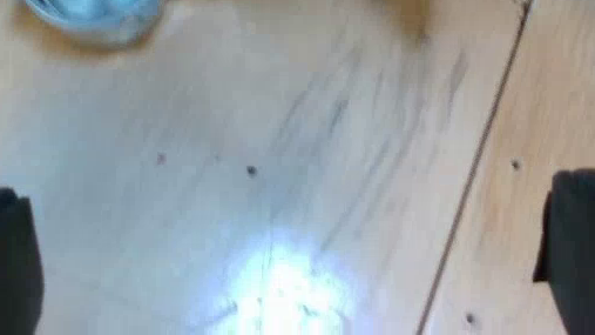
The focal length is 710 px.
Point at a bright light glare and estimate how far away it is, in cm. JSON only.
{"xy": [282, 288], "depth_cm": 28.3}
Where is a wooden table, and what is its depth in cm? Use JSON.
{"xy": [364, 124], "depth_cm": 31.5}
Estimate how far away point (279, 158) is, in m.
0.30
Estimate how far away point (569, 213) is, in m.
0.10
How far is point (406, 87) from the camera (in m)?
0.32
